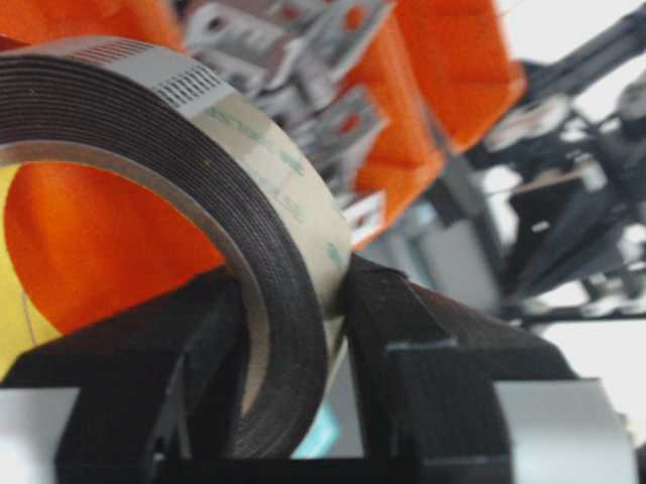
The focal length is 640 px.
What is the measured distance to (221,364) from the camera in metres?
0.118

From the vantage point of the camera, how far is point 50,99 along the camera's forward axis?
11.0 cm

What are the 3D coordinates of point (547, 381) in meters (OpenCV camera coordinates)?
(0.029, 0.018, 0.079)

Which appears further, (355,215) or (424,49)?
(424,49)

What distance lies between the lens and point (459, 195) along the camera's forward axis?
12.44 inches

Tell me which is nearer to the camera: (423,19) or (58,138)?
(58,138)

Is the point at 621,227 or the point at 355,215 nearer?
the point at 355,215

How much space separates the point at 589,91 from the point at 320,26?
545 millimetres

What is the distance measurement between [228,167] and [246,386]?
51mm

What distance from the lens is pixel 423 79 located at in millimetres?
365

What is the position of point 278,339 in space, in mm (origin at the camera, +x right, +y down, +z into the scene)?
(-7, 20, 129)

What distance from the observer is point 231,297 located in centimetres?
12.2

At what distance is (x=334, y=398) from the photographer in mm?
634

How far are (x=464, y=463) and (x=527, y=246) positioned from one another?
30.0cm

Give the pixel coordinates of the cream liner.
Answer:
(285, 179)

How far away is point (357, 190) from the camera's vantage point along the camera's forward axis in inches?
11.43

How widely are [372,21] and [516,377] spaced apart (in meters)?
0.189

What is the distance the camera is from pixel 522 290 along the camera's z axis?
0.345 meters
